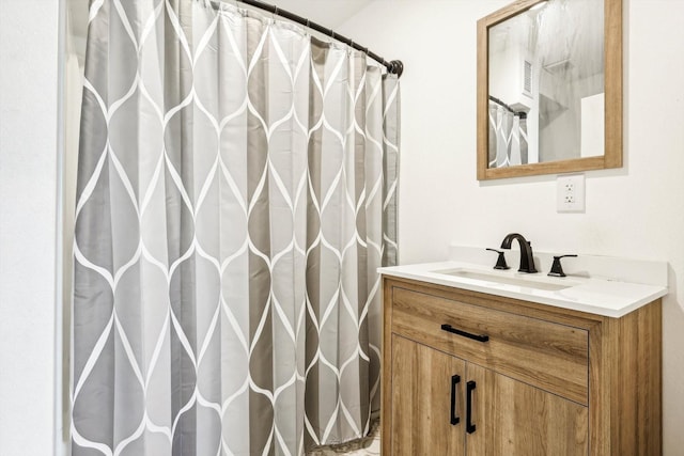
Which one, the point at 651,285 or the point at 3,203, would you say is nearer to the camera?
the point at 3,203

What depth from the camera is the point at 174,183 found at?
119cm

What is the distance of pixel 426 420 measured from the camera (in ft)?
3.98

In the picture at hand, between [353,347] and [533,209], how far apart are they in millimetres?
997

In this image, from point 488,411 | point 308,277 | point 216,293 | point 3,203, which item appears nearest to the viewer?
point 3,203

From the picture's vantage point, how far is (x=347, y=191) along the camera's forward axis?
1.66 metres

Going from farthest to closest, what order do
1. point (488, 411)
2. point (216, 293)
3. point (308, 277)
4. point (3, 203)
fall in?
point (308, 277), point (216, 293), point (488, 411), point (3, 203)

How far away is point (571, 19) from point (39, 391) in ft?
5.93

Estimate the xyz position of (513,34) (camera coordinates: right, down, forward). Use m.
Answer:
(0.70, -0.79, 1.42)

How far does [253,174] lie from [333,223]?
0.45 meters

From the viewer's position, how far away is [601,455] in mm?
810

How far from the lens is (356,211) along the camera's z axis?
169 centimetres

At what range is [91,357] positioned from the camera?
3.36ft

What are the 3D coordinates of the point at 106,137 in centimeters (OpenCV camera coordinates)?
(-72, -28, 105)

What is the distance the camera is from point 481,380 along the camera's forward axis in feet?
3.45

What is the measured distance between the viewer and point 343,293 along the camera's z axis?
1645 millimetres

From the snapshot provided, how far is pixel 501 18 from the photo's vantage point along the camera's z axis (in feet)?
4.69

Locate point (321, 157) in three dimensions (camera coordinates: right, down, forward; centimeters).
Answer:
(-10, -32, 159)

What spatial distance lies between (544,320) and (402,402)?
65 cm

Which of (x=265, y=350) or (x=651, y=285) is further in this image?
(x=265, y=350)

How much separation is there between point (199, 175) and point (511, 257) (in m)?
1.25

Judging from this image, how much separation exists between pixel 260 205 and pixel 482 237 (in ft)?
3.16

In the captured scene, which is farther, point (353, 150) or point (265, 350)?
point (353, 150)
